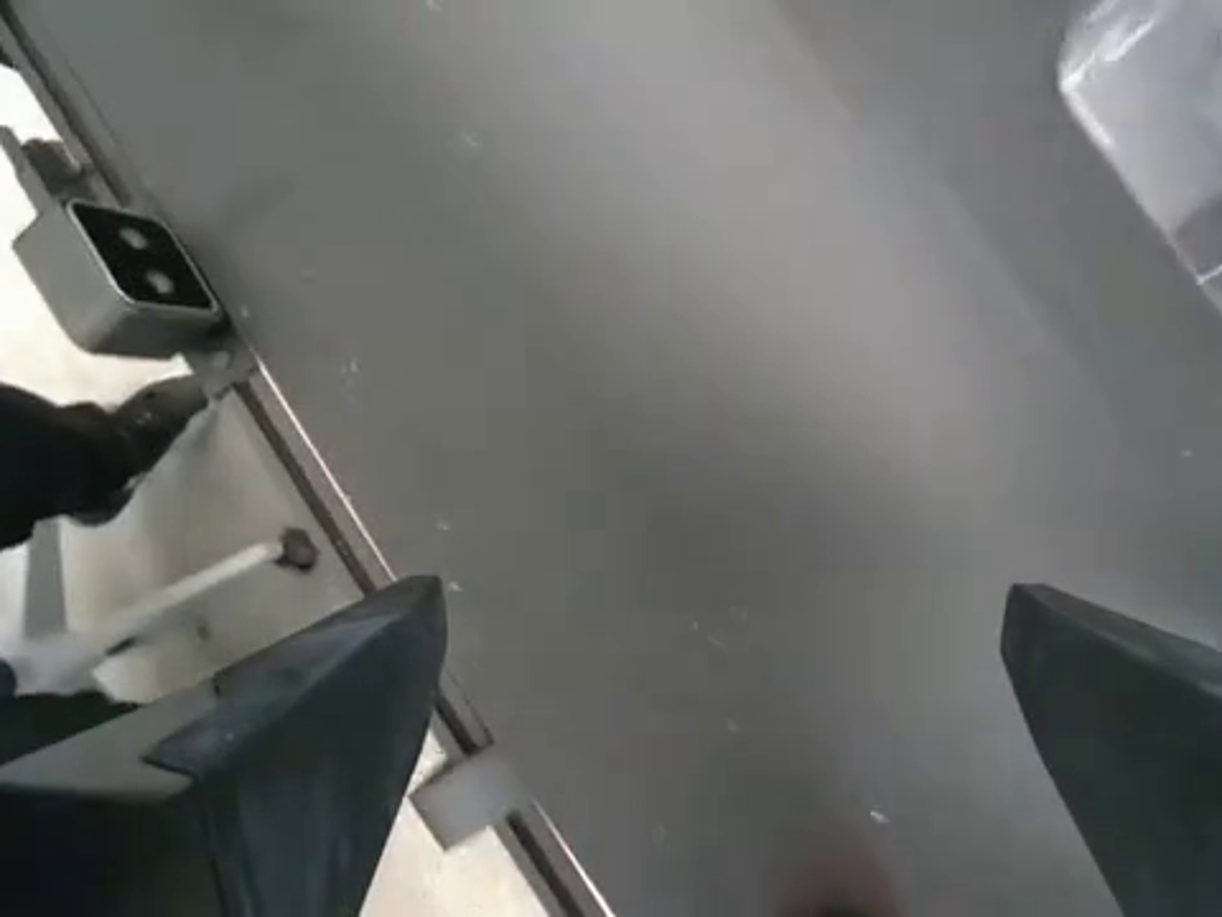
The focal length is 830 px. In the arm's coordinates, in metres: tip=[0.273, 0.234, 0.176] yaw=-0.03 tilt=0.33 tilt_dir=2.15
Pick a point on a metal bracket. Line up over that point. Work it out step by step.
Metal bracket: pixel (133, 255)
Where the gripper would land: (783, 470)
Error right in the image ≈ -0.219 m
Error up in the image ≈ 0.073 m
Image right, in the arm's axes = (cos(yaw), sin(yaw)) = (cos(-0.03), sin(-0.03)) = (1.000, -0.030)
Image up, in the arm's axes = (-sin(yaw), cos(yaw)) = (0.030, 1.000)
Move = error right × image right + error up × image up = -0.219 × (1.000, -0.030) + 0.073 × (0.030, 1.000) = (-0.217, 0.080) m
Target = tip + move = (0.273, 0.234) + (-0.217, 0.080) = (0.056, 0.314) m
Distance to move = √((-0.217)² + 0.080²) = 0.231 m
Lined up before moving (within 0.02 m)? 0.231 ≥ 0.02, so no
